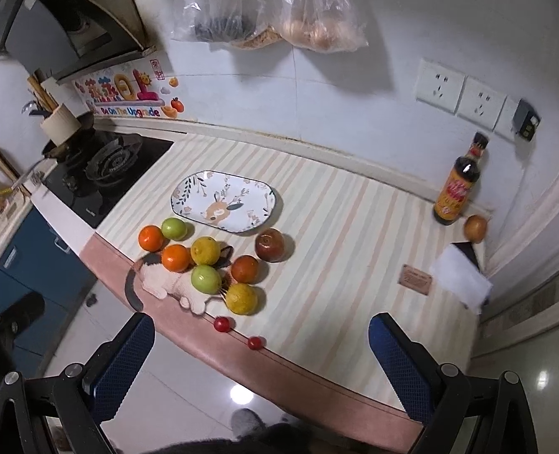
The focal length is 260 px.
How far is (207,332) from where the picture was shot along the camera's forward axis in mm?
455

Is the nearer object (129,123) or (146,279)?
(146,279)

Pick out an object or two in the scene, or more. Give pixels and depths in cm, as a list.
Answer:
- gas stove (109, 165): 77.9 cm
- sauce bottle (458, 184): 43.9 cm
- dark red apple (270, 244): 49.4 cm
- brown fruit (475, 227): 47.6 cm
- empty oval patterned plate (223, 200): 63.0 cm
- white tissue (460, 280): 44.8 cm

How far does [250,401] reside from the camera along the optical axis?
3.257 feet

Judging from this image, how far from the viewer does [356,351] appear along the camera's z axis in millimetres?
412

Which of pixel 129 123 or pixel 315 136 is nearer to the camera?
pixel 315 136

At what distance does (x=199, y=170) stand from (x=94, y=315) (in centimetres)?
130.5

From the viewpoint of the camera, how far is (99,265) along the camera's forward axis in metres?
0.56

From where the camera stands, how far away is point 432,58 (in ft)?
1.10

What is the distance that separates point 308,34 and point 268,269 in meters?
0.45

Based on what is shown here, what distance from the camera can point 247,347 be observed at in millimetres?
433

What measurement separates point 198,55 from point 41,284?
1.42 metres

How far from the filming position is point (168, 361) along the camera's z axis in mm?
1114

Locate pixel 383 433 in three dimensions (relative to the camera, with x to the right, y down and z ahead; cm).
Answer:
(19.1, 35.3, 31.6)

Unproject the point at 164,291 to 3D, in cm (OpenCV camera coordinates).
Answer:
(-24.8, 13.8, 51.0)

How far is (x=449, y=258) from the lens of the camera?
1.578 feet

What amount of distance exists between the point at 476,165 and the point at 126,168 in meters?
0.98

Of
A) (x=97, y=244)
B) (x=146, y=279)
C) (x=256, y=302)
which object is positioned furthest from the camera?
(x=97, y=244)
